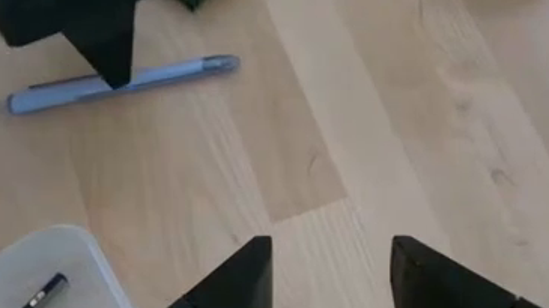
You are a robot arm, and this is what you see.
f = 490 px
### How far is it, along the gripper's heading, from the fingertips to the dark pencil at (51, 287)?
Close to 10.6 centimeters.

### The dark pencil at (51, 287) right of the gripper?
nope

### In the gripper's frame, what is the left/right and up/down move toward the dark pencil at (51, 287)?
It's 12.4 centimeters left and 8.1 centimeters down in the gripper's frame.

